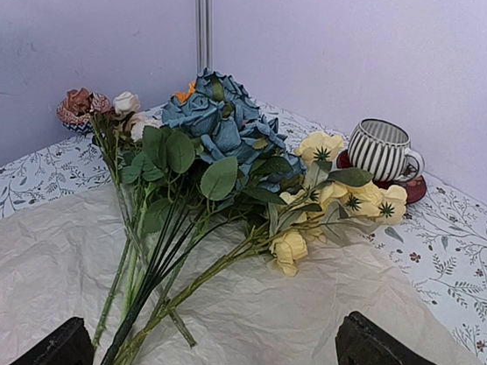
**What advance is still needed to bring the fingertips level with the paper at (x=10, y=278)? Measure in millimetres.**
145

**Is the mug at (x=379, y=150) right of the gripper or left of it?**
right

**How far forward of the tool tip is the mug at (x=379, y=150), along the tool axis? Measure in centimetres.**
29.9

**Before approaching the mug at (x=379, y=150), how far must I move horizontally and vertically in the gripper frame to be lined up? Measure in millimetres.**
240 right and 30 down

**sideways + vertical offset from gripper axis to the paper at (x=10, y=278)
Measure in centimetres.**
23.3 left and 13.0 down

